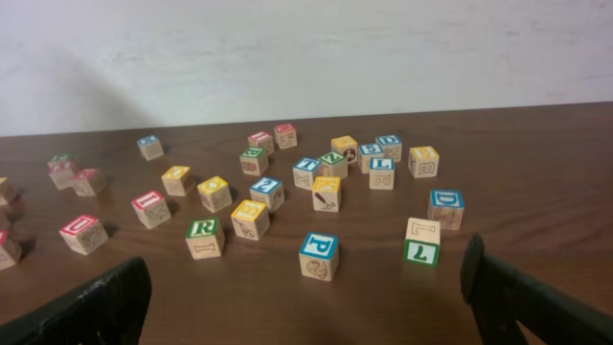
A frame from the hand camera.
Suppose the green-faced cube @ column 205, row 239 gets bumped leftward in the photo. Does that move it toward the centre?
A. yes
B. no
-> B. no
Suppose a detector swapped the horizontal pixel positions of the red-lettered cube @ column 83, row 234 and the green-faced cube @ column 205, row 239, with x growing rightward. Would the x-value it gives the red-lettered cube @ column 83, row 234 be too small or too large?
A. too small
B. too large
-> B. too large
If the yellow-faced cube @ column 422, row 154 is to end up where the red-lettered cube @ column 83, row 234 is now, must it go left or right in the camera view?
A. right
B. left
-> B. left
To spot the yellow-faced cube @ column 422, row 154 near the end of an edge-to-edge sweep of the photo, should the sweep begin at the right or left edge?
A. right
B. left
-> B. left
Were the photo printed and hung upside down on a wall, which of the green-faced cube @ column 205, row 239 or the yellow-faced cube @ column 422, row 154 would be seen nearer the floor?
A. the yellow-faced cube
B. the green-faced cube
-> A. the yellow-faced cube
